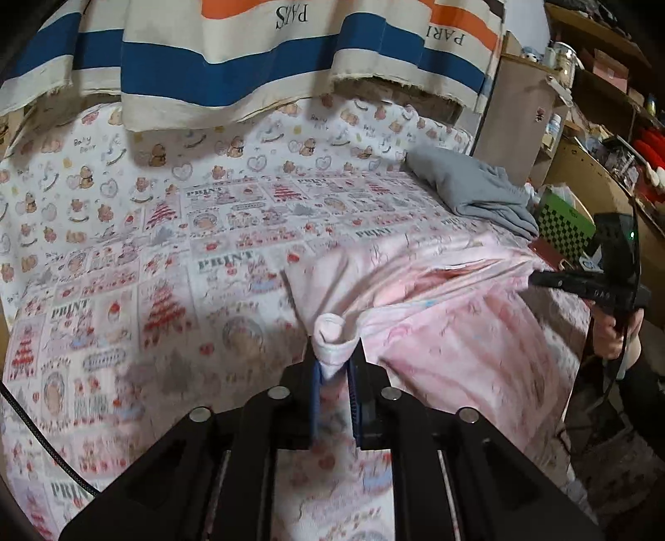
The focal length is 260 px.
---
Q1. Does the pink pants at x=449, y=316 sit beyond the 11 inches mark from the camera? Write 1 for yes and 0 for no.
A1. 0

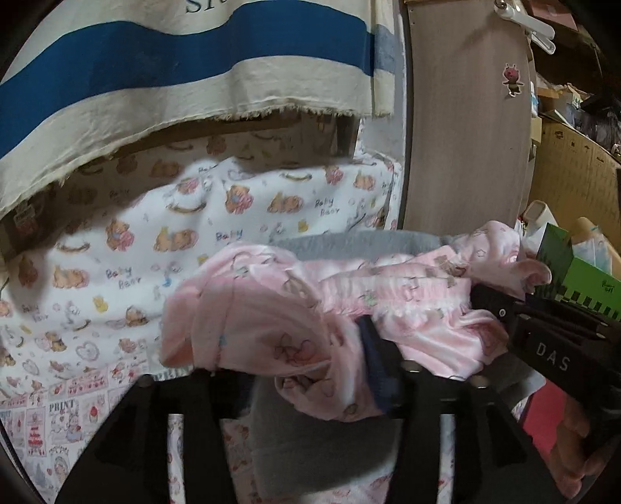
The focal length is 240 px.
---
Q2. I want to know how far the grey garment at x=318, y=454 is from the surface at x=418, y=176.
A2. 15.6 inches

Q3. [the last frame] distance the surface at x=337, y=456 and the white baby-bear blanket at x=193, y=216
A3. 8.9 inches

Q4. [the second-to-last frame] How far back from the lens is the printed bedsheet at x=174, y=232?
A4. 9.2 inches

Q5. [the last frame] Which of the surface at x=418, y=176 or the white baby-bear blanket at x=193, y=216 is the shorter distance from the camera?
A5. the white baby-bear blanket at x=193, y=216

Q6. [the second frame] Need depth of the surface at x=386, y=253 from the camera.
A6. 8.6 inches

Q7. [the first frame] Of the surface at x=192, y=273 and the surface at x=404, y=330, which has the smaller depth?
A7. the surface at x=404, y=330

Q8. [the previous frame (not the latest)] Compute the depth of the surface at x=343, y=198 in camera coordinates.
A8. 14.2 inches

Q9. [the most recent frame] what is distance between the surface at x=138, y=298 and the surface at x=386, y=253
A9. 10.1 inches

